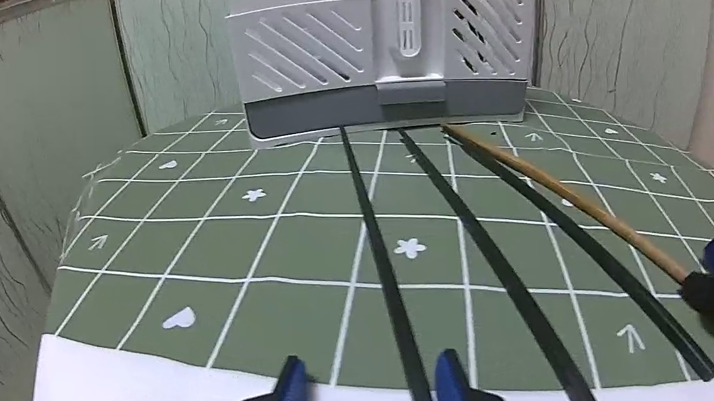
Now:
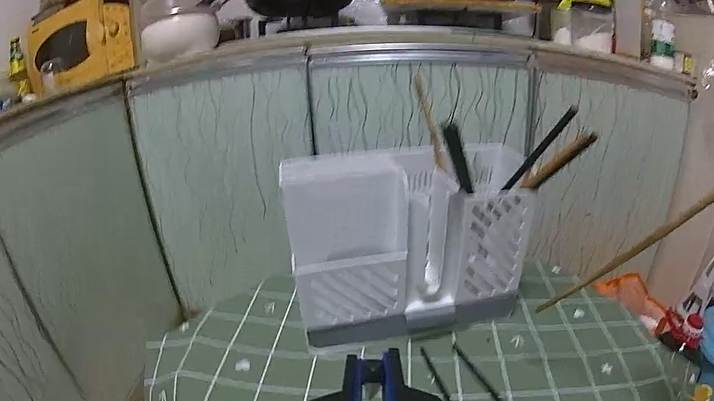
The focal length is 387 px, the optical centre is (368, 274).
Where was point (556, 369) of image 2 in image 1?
[589, 166]
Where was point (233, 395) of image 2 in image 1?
[146, 190]
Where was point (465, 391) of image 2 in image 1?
[460, 172]
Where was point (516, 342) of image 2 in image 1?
[531, 137]
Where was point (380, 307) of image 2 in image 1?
[341, 75]
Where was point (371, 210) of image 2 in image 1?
out of view
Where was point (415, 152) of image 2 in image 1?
out of view
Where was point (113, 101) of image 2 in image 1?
out of view
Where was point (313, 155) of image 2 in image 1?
hidden
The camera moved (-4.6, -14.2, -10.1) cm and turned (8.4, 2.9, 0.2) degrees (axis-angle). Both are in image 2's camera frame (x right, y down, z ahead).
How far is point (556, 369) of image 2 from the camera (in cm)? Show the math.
Match in image 1: (589, 166)
Lens distortion: too large to triangulate
Depth ≈ 35.8 cm
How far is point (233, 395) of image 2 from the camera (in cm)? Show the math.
Match in image 1: (146, 190)
Lens distortion: too large to triangulate
Depth ≈ 34.3 cm
